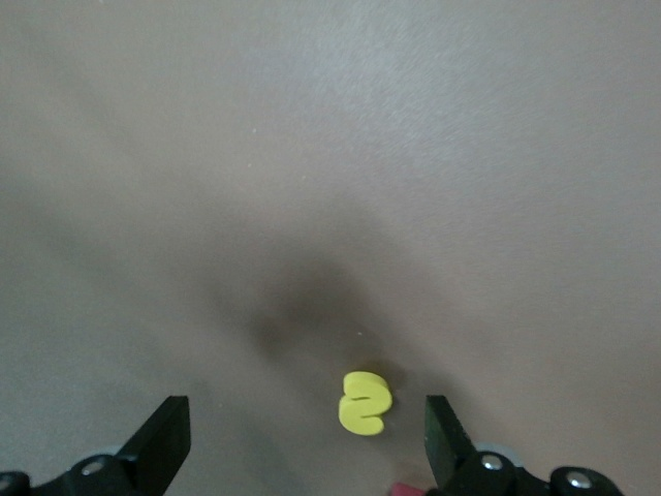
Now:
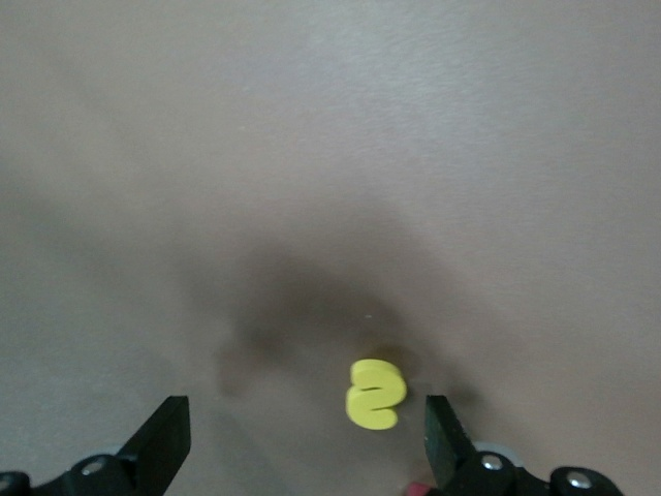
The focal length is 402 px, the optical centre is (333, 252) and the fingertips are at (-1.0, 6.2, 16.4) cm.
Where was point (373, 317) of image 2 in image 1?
[363, 333]
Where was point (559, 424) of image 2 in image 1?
[534, 424]
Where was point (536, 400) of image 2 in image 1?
[513, 402]
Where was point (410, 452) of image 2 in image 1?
[394, 454]
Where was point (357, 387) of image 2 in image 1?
[348, 397]
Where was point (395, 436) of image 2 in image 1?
[381, 441]
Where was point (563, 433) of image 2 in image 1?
[538, 432]
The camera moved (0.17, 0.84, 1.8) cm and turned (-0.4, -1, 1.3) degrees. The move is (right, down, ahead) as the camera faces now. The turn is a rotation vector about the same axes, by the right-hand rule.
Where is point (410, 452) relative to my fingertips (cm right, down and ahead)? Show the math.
Same point in image 1: (394, 454)
Lens distortion: small
Without the rotation = (394, 454) rotated by (0.4, 1, -1.3) degrees = (406, 450)
Parallax in x = 406 - 410 = -4 px, too small to triangulate
Estimated depth ≈ 15.6 cm
Right of the camera = (x - centre x) · depth / focal length = (410 - 333) · 15.6 / 402 = 3.0 cm
Down from the camera = (y - centre y) · depth / focal length = (452 - 252) · 15.6 / 402 = 7.8 cm
Offset = (right, down, depth) - fingertips = (3.0, 7.8, 15.6) - (-1.0, 6.2, 16.4) = (4.0, 1.6, -0.8) cm
Between the fingers? maybe
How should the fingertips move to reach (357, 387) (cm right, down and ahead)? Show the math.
Same point in image 1: (348, 397)
Lens distortion: small
Without the rotation = (348, 397) rotated by (0.4, 1, -1.3) degrees = (358, 394)
Parallax in y = 394 - 387 = 7 px, too small to triangulate
Estimated depth ≈ 14.4 cm
Right of the camera = (x - centre x) · depth / focal length = (357 - 333) · 14.4 / 402 = 0.9 cm
Down from the camera = (y - centre y) · depth / focal length = (387 - 252) · 14.4 / 402 = 4.8 cm
Offset = (right, down, depth) - fingertips = (0.9, 4.8, 14.4) - (-1.0, 6.2, 16.4) = (1.9, -1.4, -2.0) cm
Between the fingers? maybe
